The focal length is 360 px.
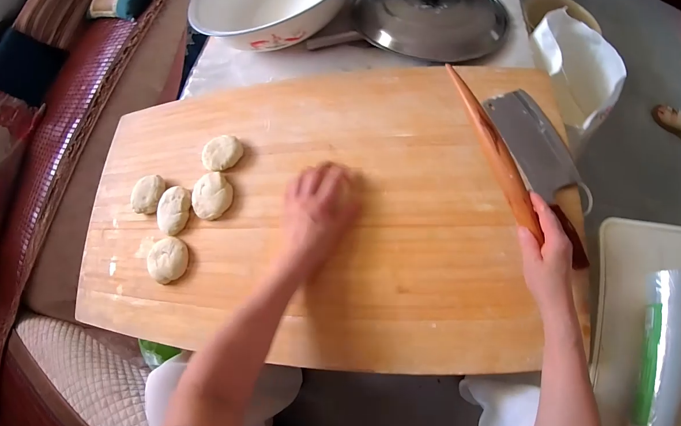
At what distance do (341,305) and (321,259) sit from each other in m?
0.069

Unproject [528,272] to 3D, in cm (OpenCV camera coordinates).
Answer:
(21.1, 6.6, 35.6)

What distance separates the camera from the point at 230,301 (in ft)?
1.694

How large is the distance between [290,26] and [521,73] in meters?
0.433

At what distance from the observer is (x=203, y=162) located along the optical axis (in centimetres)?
59.6

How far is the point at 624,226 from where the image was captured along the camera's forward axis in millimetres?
432

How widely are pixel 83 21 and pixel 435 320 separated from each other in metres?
1.771

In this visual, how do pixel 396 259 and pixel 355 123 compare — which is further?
pixel 355 123

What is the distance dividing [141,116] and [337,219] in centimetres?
56.2

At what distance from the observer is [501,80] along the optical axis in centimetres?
53.6

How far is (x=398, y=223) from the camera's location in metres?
0.495

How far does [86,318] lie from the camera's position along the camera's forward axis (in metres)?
0.572

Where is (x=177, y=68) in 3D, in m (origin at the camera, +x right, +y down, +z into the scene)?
(-0.586, -0.523, 1.105)

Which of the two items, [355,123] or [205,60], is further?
[205,60]

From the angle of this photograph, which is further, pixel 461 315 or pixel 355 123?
pixel 355 123

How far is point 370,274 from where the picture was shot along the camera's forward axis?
47.6cm

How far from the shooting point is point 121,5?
0.970 metres

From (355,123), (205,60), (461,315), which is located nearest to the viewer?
(461,315)

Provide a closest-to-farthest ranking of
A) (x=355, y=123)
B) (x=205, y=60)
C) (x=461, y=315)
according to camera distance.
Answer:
(x=461, y=315) < (x=355, y=123) < (x=205, y=60)

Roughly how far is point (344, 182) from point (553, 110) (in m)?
0.370

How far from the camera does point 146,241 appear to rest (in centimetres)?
59.4

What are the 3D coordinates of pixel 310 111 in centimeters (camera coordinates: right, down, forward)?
(-5.1, -17.7, 59.9)

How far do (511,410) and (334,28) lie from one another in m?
0.733
